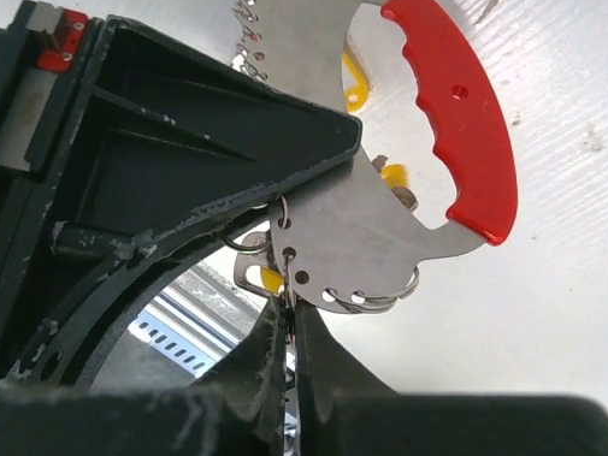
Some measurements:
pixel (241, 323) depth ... 37.5 cm
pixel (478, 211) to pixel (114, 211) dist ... 11.0 cm
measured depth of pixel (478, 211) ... 15.2 cm
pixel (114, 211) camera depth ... 12.4 cm
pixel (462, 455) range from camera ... 3.1 cm
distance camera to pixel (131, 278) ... 12.2 cm
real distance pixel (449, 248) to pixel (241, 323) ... 25.4 cm
